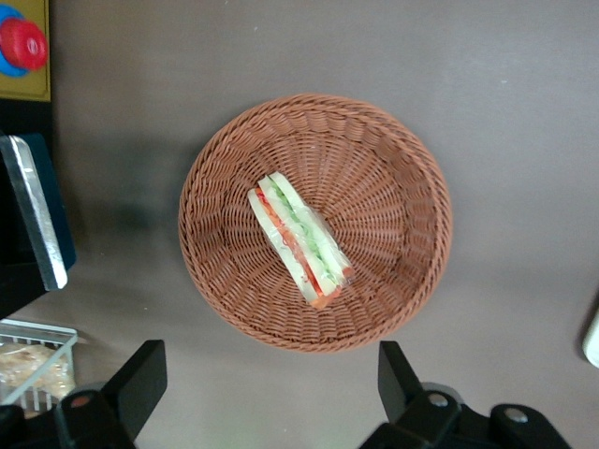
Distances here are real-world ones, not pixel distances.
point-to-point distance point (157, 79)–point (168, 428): 51.1 centimetres.
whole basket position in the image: (411, 197)
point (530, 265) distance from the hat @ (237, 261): Hat not found.
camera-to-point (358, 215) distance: 41.5 centimetres.
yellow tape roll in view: No.
